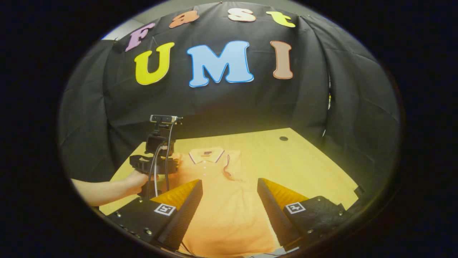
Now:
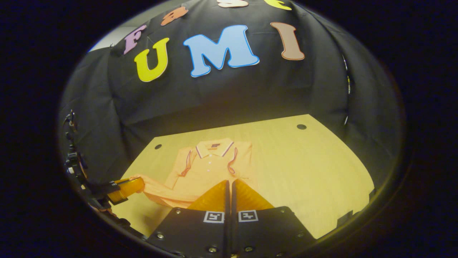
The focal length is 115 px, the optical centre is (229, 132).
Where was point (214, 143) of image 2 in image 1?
[206, 150]
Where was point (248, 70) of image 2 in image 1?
[242, 86]
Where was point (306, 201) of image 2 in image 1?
hidden
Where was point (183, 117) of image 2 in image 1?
[175, 124]
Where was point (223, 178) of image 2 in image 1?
[220, 181]
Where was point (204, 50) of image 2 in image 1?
[206, 62]
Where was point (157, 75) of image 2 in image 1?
[156, 80]
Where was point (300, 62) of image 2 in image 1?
[288, 81]
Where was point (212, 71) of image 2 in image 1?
[209, 83]
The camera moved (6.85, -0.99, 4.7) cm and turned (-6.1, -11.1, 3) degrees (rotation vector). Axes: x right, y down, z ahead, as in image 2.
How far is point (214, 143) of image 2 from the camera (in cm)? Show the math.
In image 1: (206, 150)
Lens distortion: small
Without the rotation = (206, 150) rotated by (6.1, 11.1, -3) degrees = (229, 138)
Shift in x = 229 - 214 = 15 px
Pixels from centre = 229 - 229 = 0 px
Depth = (focal length * move right - pixels from centre * move ahead) / shift = (115 * 6.85 - 0 * 4.7) / 15 = (787.75 - 0) / 15 = 787.75 / 15 = 52.5 cm
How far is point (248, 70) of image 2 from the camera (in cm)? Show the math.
In image 1: (242, 86)
Lens distortion: too large to triangulate
Depth: about 47.4 cm
